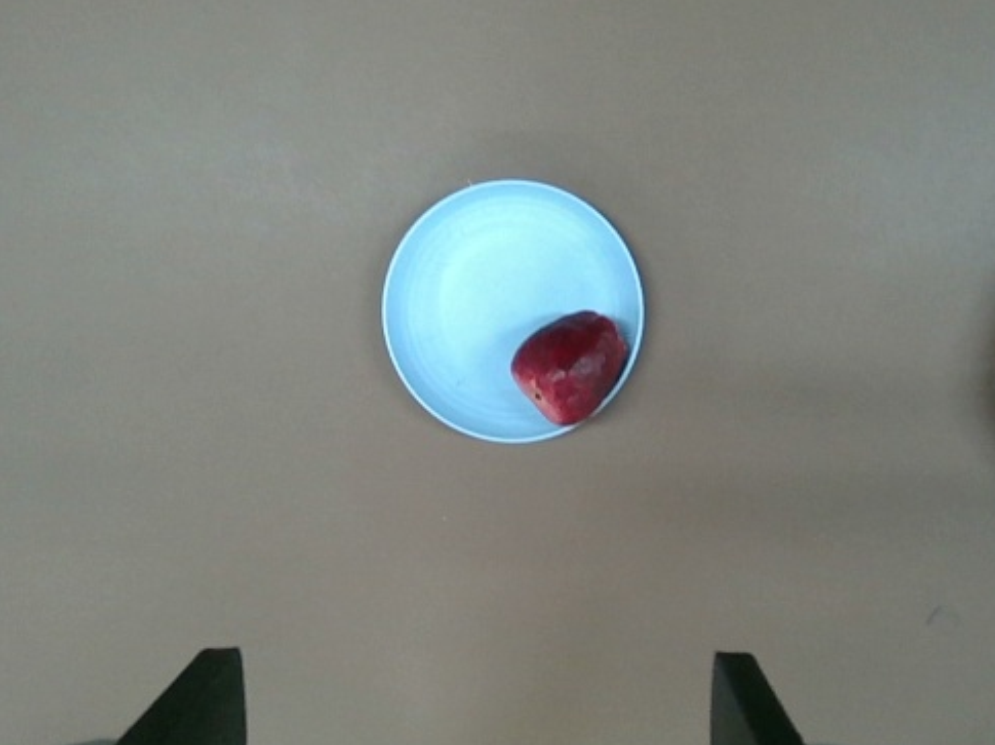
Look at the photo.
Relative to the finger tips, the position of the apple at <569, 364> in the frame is higher.
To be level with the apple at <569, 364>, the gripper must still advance 40.3 centimeters.
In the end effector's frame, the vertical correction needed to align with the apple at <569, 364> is 5.1 centimeters up.
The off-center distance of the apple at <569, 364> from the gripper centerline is 3.9 centimeters right.
